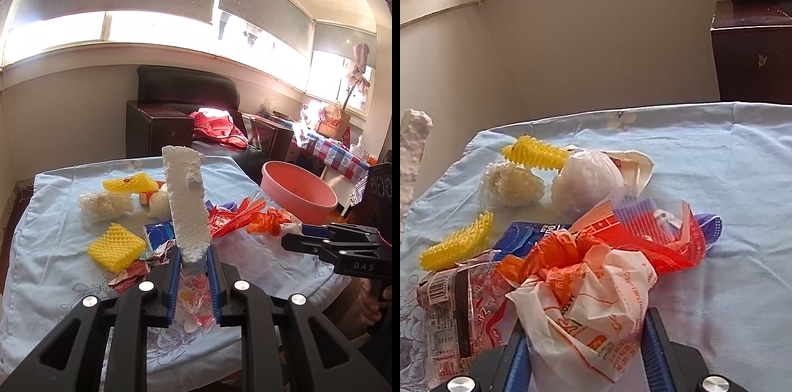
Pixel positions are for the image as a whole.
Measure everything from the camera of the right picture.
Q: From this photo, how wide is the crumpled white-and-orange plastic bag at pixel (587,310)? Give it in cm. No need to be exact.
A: The crumpled white-and-orange plastic bag at pixel (587,310): about 4 centimeters.
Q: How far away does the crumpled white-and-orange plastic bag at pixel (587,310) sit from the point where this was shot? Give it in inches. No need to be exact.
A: About 4 inches.
